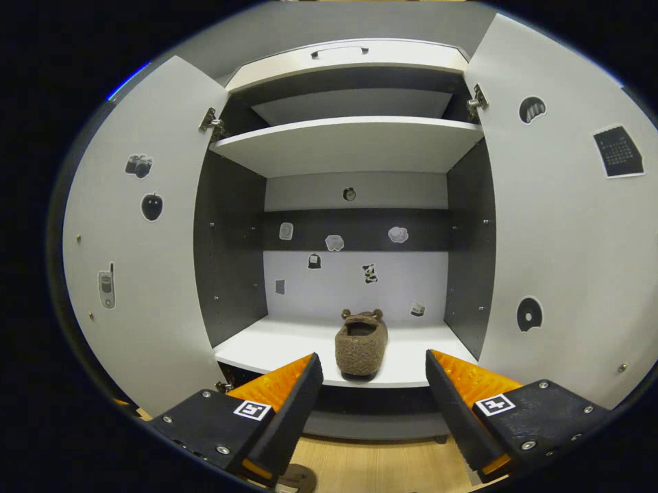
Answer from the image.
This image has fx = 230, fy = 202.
Which has the larger distance to the camera, pixel x=508, y=362 or pixel x=276, y=264?
The more distant is pixel x=276, y=264.

Which of the two, pixel x=415, y=287 or pixel x=384, y=146, is further from the camera?
Pixel x=415, y=287 lies farther out.

How far is pixel x=384, y=304 from where the picture was taken (m)? A rough figure will do.
Its depth is about 0.56 metres.

Say the depth of pixel x=286, y=402. Measure in m. A rough figure will do.
I'd say 0.09 metres.

Give the depth of pixel x=385, y=201 relative to the camera. Measure in m. A rough figure will do.
The camera is 0.56 metres from pixel x=385, y=201.

